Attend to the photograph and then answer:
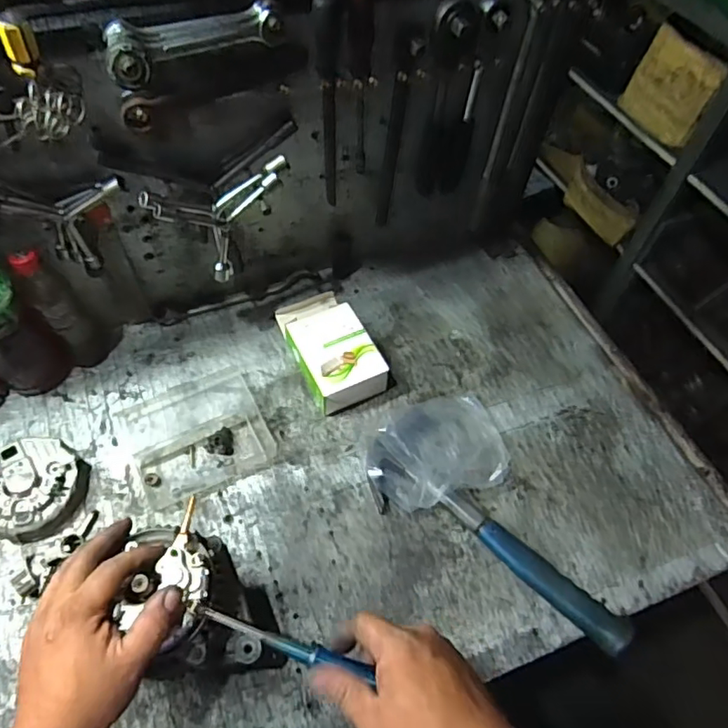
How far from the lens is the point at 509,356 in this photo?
786mm

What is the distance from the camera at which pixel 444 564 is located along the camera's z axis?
622 millimetres

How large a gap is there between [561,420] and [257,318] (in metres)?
0.438

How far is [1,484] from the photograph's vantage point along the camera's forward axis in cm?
61.5

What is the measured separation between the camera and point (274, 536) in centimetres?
63.0

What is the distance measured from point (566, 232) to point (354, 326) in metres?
1.264

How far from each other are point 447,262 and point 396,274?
0.273ft

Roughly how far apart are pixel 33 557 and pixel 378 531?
1.236 feet

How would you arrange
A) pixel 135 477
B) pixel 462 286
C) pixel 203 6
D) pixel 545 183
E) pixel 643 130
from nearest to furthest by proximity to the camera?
pixel 203 6 → pixel 135 477 → pixel 462 286 → pixel 643 130 → pixel 545 183

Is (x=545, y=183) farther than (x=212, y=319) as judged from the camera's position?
Yes

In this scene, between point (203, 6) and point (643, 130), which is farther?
point (643, 130)

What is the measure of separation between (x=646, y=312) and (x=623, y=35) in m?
0.736

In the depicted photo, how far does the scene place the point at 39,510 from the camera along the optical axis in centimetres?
60.8

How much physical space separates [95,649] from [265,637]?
125 mm

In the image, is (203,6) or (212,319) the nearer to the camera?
(203,6)

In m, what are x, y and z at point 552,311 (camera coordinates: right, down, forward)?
(0.276, -0.077, 0.833)

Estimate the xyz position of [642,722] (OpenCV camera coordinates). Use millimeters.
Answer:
(717, 927, 1453)

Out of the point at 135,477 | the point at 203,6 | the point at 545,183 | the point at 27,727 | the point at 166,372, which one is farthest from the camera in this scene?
the point at 545,183

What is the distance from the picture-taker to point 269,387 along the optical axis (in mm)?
737

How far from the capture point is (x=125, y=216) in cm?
64.9

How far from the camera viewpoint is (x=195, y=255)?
0.737 m

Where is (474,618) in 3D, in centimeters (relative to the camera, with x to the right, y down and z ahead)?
(11.6, 27.0, 59.1)

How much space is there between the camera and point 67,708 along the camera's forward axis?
37.6 centimetres
